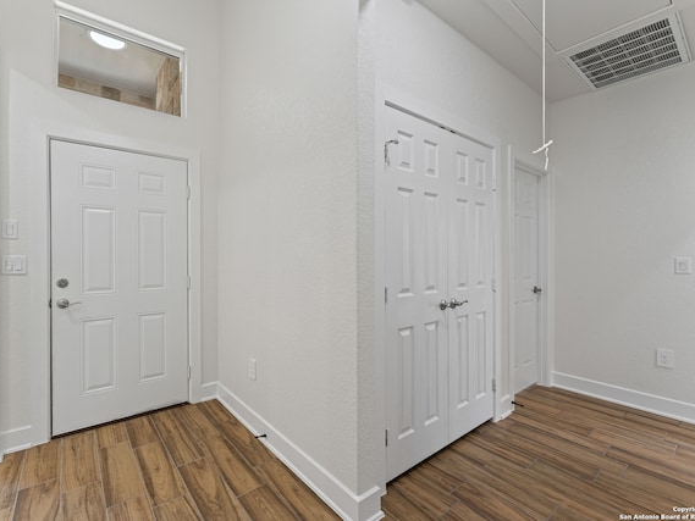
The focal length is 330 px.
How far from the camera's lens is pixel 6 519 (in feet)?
4.73

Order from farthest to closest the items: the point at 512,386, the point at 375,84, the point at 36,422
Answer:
the point at 512,386, the point at 36,422, the point at 375,84

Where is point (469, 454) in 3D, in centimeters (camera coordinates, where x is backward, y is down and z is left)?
(-213, 124, -77)

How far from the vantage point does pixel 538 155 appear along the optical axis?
10.5ft

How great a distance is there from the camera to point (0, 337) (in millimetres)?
1909

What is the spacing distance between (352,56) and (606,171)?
277cm

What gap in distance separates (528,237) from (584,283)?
68 cm

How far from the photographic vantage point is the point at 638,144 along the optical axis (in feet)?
9.57

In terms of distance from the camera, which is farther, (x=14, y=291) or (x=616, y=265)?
(x=616, y=265)

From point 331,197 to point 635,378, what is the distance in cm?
314

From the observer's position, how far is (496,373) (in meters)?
2.57

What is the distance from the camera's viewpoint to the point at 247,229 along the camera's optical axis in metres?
2.36

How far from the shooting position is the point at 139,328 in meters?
2.43

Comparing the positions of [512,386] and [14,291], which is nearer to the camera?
[14,291]

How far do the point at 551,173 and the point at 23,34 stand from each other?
4323 mm

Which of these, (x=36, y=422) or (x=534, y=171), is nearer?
(x=36, y=422)

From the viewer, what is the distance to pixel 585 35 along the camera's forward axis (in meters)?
2.35

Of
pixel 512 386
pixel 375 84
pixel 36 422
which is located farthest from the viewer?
pixel 512 386

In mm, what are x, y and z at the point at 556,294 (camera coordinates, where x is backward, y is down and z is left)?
(-3387, 343, -2077)

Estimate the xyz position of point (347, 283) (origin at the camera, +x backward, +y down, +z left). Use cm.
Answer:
(-157, 11, 0)

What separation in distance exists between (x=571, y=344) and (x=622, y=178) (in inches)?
62.2

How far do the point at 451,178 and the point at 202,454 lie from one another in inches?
92.2

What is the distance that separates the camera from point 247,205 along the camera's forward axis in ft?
7.74
